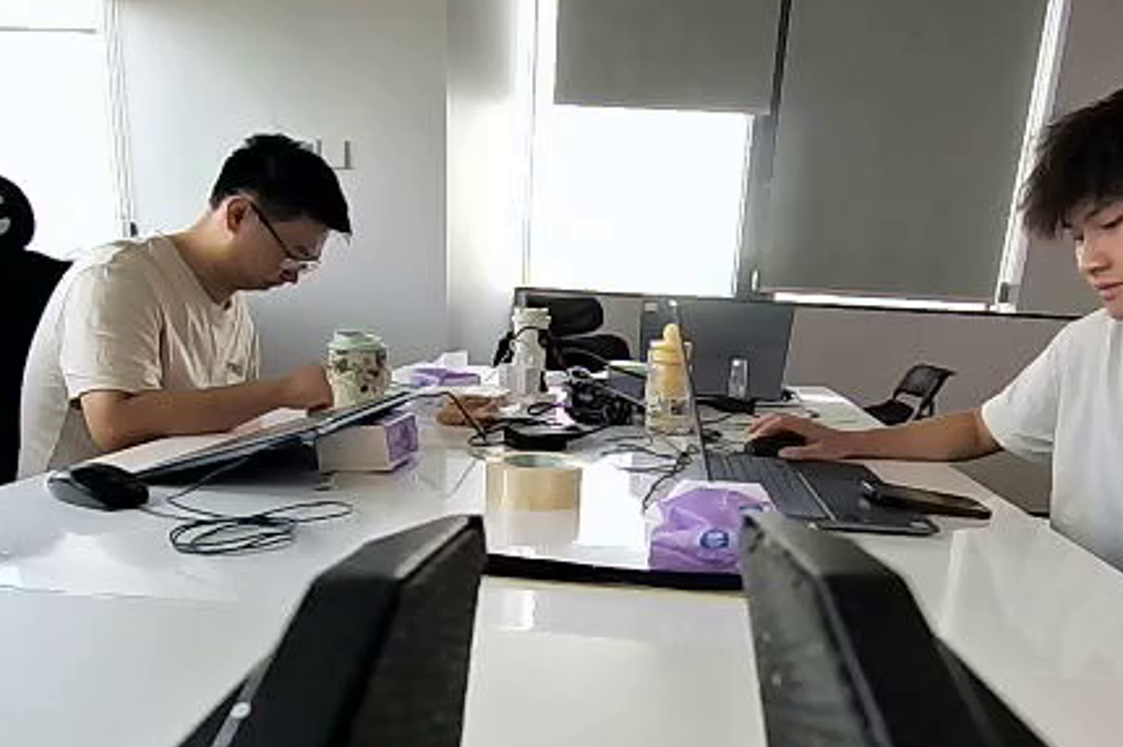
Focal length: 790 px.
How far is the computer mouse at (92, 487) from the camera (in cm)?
79.0
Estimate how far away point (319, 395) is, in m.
1.214
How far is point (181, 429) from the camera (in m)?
1.107
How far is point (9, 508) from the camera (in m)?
0.770
